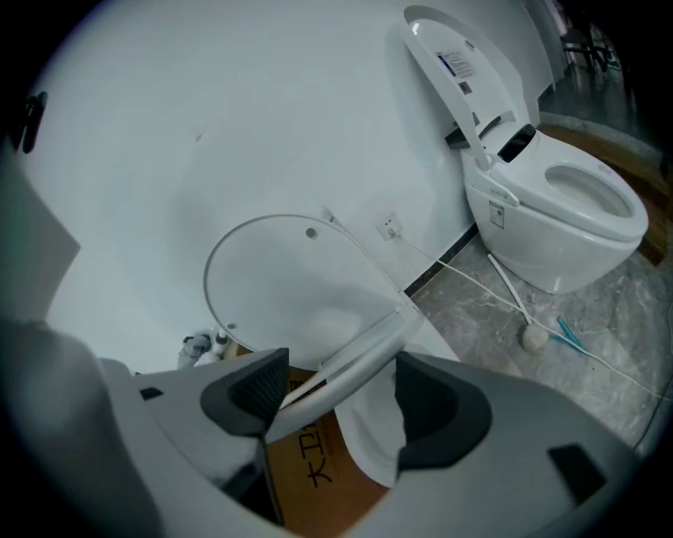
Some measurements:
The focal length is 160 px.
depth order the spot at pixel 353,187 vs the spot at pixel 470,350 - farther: the spot at pixel 470,350
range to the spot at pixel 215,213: 14.2 inches
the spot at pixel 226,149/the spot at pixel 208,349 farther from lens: the spot at pixel 208,349
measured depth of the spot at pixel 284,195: 15.7 inches
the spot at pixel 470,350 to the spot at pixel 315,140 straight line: 36.2 inches
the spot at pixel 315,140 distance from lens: 13.4 inches
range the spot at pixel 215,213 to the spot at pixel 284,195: 8.0 inches
